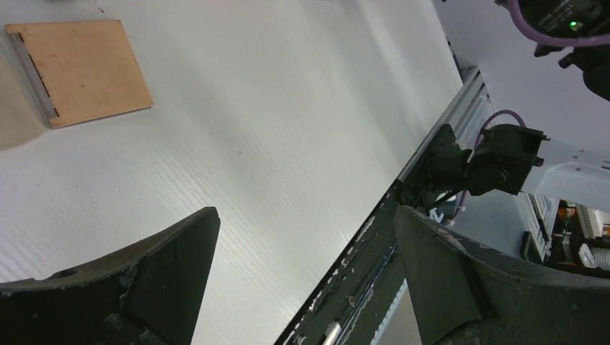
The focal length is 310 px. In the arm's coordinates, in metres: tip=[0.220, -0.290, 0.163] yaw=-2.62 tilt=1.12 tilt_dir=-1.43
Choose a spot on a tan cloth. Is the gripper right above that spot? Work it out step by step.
Tan cloth: at (21, 126)
Going straight down, the gripper lands at: (200, 210)
Gap right in the picture ≈ -0.118 m
Gap up in the picture ≈ 0.053 m
Picture right, in the arm's axes = (cos(yaw), sin(yaw)) = (cos(-2.62), sin(-2.62)) = (-0.867, -0.498)
Picture up, in the arm's axes = (-sin(yaw), cos(yaw)) = (0.498, -0.867)
Move = gap right × picture right + gap up × picture up = -0.118 × (-0.867, -0.498) + 0.053 × (0.498, -0.867) = (0.129, 0.013) m
Goal = tip + move = (0.220, -0.290) + (0.129, 0.013) = (0.349, -0.277) m
Distance to move = √(0.129² + 0.013²) = 0.130 m
Lined up (within 0.02 m)? 0.130 ≥ 0.02, so no
